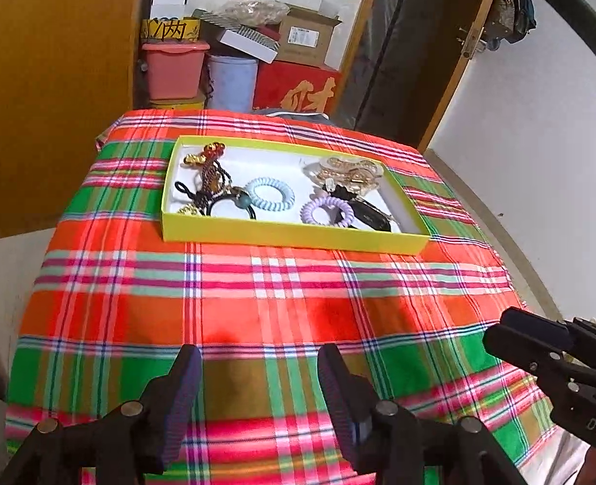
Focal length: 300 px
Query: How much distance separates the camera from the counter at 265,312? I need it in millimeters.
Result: 223 millimetres
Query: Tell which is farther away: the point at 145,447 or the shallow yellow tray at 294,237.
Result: the shallow yellow tray at 294,237
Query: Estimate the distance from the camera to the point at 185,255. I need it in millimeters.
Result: 238 millimetres
